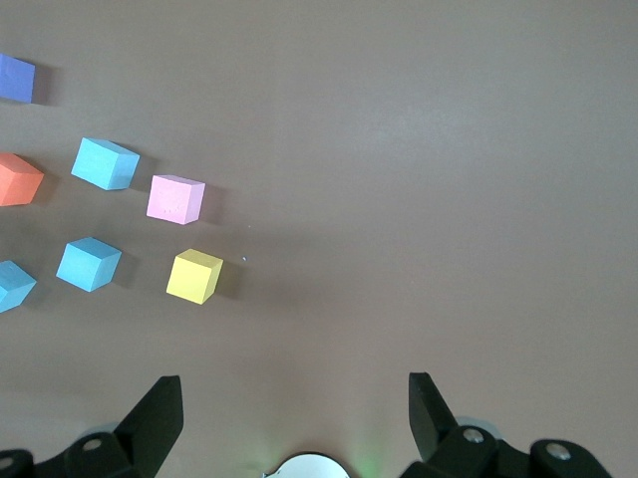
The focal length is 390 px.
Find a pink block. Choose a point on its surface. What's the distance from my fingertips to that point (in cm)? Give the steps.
Where the fingertips would meet: at (296, 380), depth ≈ 16.4 cm
Pink block: at (175, 198), depth ≈ 57.6 cm
Forward = object depth - fingertip depth = 57.6 - 16.4 = 41.2 cm
Right of the fingertips ≈ -20.7 cm
Down from the fingertips ≈ -12.3 cm
Total distance = sqrt(forward^2 + right^2 + down^2) = sqrt(41.2^2 + (-20.7)^2 + (-12.3)^2) = 47.7 cm
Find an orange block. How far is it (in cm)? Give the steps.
Position in the image: (21, 179)
Edge pixels: (21, 159), (21, 203)
Span in pixels = 203 - 159 = 44 px
Real span ≈ 7.1 cm
Distance from the camera = focal length * real span / span in pixels = 390 * 7.1 / 44 = 62.9 cm
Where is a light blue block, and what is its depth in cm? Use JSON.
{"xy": [107, 164], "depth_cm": 57.0}
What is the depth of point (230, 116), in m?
0.61
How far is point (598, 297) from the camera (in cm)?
62.2
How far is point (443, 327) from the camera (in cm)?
64.9
